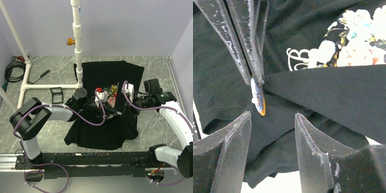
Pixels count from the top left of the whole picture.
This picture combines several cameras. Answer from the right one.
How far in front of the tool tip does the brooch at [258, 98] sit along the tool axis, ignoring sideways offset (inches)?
0.5 in
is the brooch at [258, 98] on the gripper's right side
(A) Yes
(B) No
B
